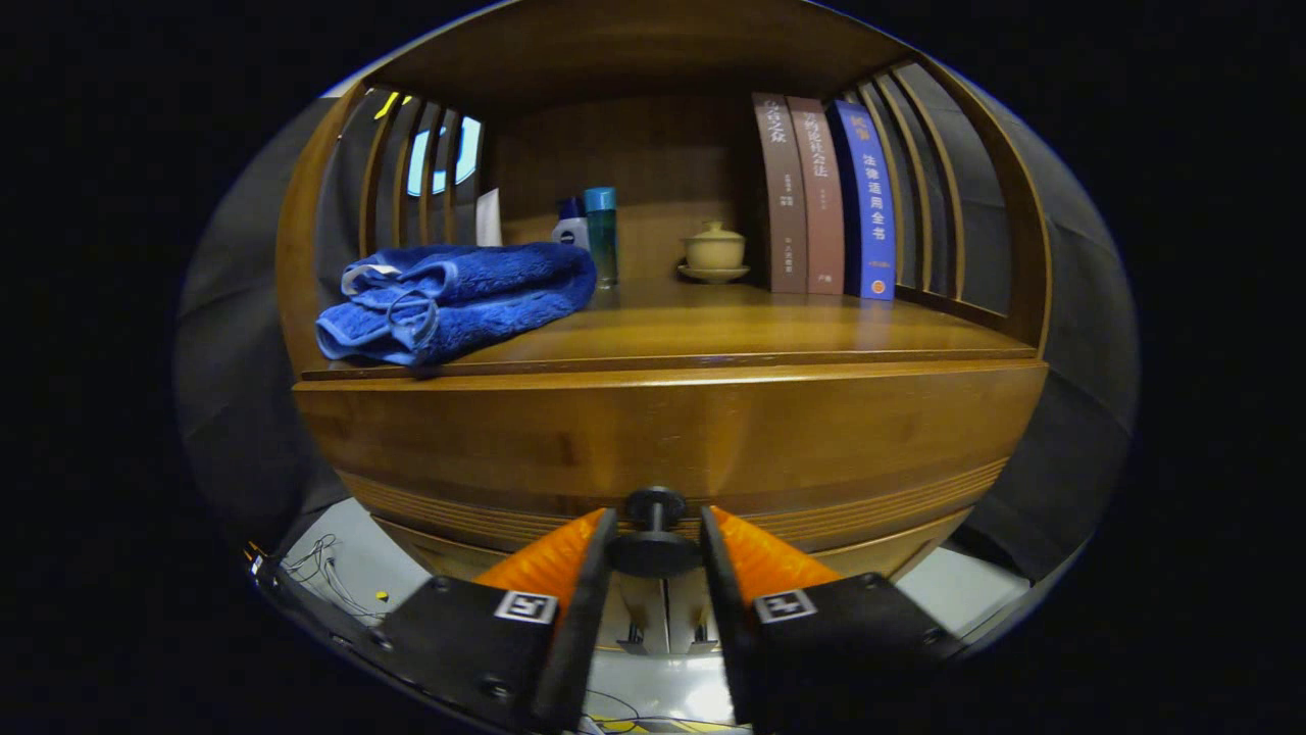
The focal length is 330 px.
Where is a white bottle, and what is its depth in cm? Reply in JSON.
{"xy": [571, 230], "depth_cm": 37.1}
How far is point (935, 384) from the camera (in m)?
0.107
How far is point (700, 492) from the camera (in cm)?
12.5
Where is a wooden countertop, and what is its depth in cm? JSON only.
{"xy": [755, 332], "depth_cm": 15.4}
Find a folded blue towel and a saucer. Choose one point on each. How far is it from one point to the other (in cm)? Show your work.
Folded blue towel: at (455, 299), depth ~ 14.9 cm
Saucer: at (714, 276), depth ~ 35.1 cm
Difference across the image ~ 18.9 cm
Depth difference = 35.1 - 14.9 = 20.2 cm
Straight-line distance = sqrt(difference across the image**2 + depth difference**2) = sqrt(18.9**2 + 20.2**2) = 27.7 cm
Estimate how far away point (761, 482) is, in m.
0.123
